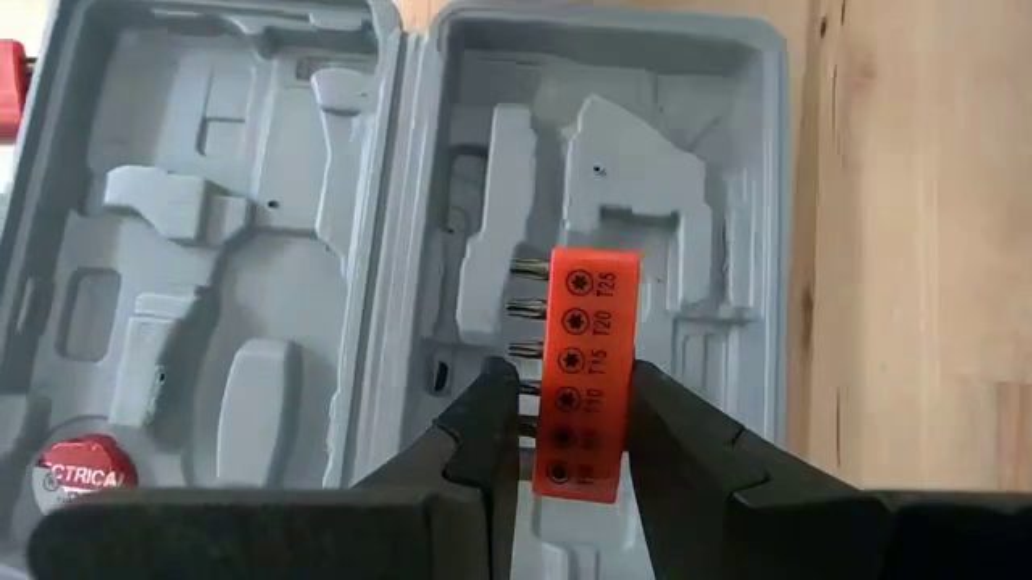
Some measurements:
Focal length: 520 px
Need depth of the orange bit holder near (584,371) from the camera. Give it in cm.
about 9cm
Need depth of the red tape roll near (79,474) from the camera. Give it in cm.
about 16cm
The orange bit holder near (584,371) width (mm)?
about 16mm
